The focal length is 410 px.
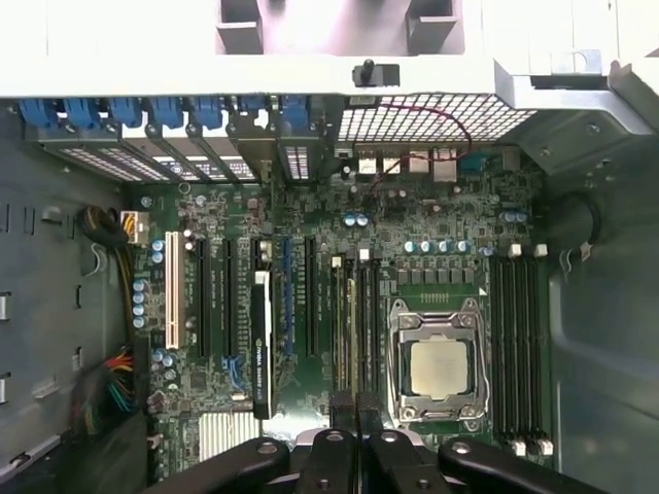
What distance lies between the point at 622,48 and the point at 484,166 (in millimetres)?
173

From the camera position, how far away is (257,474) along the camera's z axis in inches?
3.77

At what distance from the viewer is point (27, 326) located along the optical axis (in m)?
0.21

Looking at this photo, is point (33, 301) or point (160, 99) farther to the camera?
point (33, 301)

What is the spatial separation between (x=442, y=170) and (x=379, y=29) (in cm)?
14.0

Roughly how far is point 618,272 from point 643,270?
0.02 m

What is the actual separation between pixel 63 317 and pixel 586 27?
45.8 centimetres

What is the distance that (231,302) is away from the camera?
0.31 metres

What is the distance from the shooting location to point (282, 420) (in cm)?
31.0

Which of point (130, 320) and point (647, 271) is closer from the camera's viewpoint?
point (647, 271)

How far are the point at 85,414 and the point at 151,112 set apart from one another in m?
0.18

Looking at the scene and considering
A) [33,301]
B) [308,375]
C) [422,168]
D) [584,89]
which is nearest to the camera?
[584,89]

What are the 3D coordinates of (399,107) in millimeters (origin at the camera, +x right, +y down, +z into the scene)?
(37, -76, 213)

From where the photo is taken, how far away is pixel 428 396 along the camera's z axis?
308 mm

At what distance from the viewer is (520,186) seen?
12.71 inches

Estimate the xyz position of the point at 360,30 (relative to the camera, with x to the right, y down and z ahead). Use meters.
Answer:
(0.027, -0.185, 0.336)

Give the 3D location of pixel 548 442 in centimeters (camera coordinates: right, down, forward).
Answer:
(16.4, 14.0, 29.9)

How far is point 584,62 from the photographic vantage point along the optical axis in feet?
0.62

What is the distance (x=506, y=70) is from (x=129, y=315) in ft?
0.95

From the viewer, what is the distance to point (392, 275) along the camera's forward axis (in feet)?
1.04

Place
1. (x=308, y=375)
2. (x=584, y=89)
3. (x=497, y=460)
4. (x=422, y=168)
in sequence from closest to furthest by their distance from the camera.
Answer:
(x=497, y=460) < (x=584, y=89) < (x=422, y=168) < (x=308, y=375)

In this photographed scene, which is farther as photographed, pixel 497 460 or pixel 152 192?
pixel 152 192

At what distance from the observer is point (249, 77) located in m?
0.17
